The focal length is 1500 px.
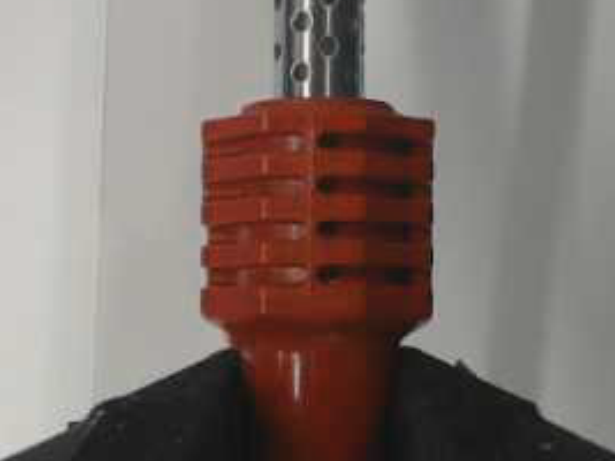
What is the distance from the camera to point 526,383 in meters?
0.228

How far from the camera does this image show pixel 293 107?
0.489 ft

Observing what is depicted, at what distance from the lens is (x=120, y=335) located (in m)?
0.210

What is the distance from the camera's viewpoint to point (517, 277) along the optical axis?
8.77 inches

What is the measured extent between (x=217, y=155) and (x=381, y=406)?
0.101 feet

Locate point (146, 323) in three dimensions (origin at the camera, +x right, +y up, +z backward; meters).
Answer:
(-0.023, -0.013, -0.210)

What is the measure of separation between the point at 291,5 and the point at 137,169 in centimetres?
5.3

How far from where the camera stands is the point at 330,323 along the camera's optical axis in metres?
0.147

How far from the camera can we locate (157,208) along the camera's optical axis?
204 millimetres

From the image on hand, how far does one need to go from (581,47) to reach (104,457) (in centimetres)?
12.9

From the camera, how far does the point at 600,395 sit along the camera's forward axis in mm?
230

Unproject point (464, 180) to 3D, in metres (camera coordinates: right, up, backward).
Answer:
(0.023, 0.007, -0.218)

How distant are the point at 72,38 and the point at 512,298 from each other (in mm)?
75

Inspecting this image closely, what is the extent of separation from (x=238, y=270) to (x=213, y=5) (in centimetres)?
5.6

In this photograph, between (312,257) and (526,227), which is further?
(526,227)

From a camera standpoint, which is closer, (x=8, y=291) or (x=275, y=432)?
(x=275, y=432)

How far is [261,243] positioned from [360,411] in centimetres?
2.0

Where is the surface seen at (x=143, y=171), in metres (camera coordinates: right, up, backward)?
(-0.022, 0.008, -0.203)

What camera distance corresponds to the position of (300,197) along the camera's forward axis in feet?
0.484

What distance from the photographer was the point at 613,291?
226 millimetres
